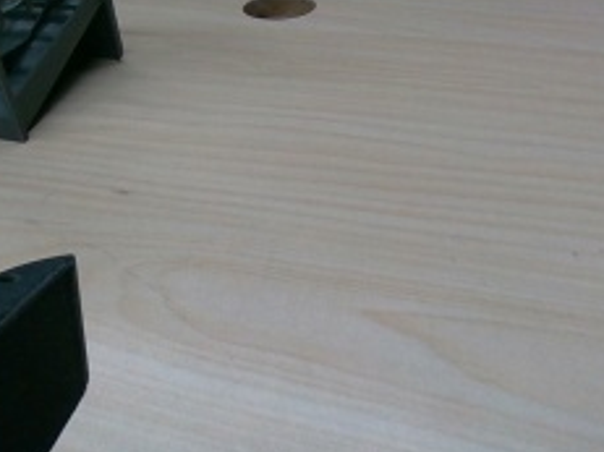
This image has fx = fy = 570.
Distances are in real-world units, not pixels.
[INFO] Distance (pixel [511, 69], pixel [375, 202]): 14 centimeters.
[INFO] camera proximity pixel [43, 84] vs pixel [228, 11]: Pixel [43, 84].
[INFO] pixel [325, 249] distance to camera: 20 centimeters.
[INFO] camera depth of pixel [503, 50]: 32 centimeters.
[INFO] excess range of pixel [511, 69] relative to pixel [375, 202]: 8 centimeters.
